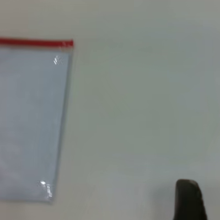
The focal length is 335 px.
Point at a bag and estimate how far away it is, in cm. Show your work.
Location: (10, 119)
Opposite edges: (8, 199), (15, 38)
Size in the image = √((15 − 8)² + (199 − 38)²) = 161 px
True size ≈ 23.2 cm
Depth = focal length × true size ÷ size in the image = 335 × 23.2 ÷ 161 = 48.3 cm
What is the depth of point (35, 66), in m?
0.49
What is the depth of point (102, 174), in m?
0.45
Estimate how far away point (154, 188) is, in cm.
44.7
